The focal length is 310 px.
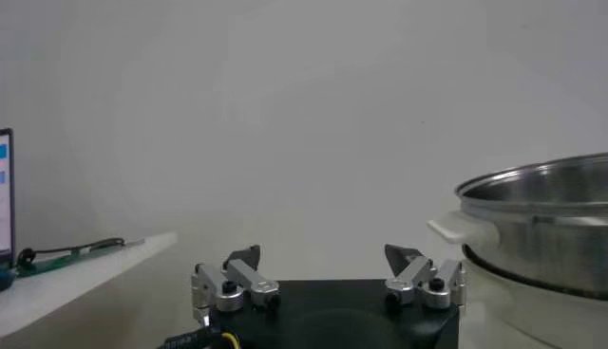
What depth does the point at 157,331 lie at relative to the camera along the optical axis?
0.703 meters

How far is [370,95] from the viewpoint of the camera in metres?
0.634

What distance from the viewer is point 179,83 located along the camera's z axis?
26.30 inches

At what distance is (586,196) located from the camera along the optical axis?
410mm

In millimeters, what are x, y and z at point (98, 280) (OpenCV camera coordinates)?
(-258, 127, 381)

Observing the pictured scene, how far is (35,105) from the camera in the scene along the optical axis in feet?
2.289

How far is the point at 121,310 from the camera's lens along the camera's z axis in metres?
0.708

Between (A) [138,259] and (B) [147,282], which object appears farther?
(B) [147,282]

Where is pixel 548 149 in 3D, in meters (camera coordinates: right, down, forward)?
(0.476, -0.055, 0.609)

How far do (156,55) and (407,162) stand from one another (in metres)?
0.580

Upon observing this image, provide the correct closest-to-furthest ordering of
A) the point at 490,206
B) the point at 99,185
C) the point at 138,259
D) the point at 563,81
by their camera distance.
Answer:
the point at 490,206 < the point at 138,259 < the point at 563,81 < the point at 99,185

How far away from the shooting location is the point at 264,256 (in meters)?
0.673

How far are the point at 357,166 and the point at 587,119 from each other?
1.479ft

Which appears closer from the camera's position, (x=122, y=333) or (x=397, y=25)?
(x=397, y=25)

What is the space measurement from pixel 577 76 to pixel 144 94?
2.879 feet

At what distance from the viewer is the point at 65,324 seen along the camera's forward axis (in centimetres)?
72.1

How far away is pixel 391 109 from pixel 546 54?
0.311m

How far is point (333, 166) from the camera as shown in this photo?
0.648 meters

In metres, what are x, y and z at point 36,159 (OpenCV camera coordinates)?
(-0.617, -0.040, 0.704)

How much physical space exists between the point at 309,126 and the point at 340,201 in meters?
0.169

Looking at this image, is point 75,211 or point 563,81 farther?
point 75,211

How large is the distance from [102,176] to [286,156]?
42.0cm

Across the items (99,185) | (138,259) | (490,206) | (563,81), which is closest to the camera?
(490,206)
